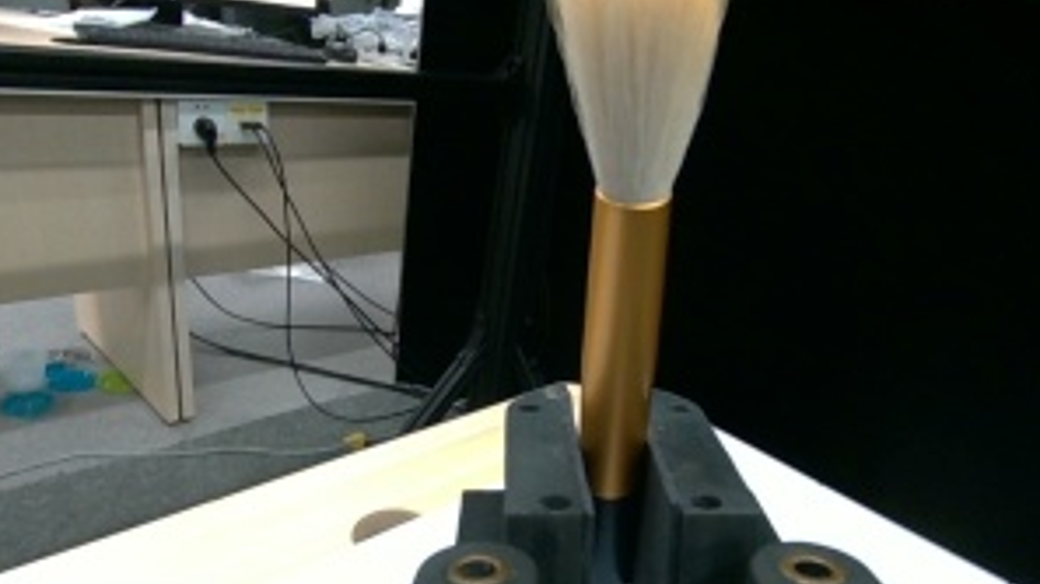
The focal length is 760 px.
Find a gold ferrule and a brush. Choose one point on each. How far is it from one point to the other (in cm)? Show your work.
Gold ferrule: at (632, 225), depth: about 8.4 cm
Brush: at (646, 78), depth: about 7.5 cm
Difference across the image: about 1.2 cm
Depth difference = 8.4 - 7.5 = 0.9 cm
Straight-line distance = sqrt(difference across the image^2 + depth difference^2) = sqrt(1.2^2 + 0.9^2) = 1.5 cm
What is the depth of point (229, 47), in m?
1.192
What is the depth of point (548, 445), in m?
0.094
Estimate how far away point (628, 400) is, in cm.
9.2
